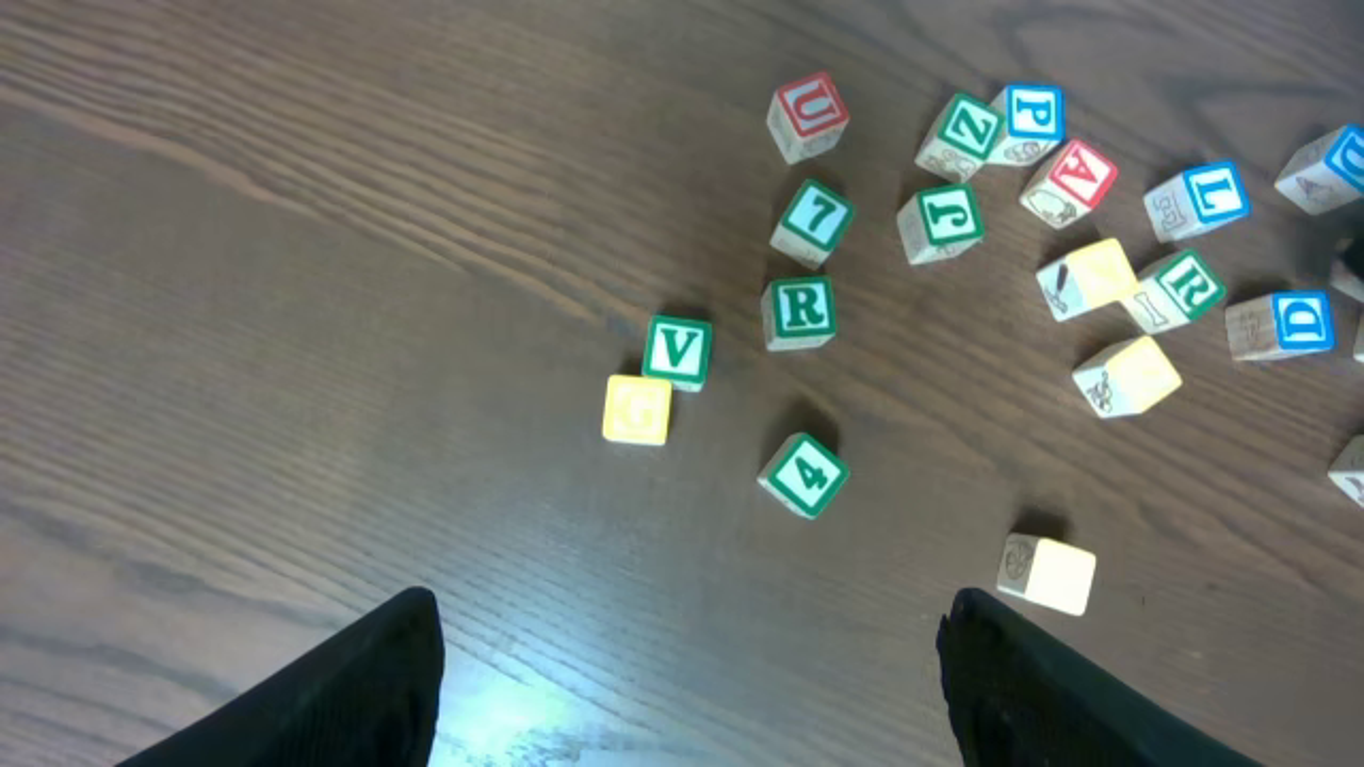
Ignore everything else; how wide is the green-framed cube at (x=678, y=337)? about 3.0 cm
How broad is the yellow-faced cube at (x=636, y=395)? about 2.9 cm
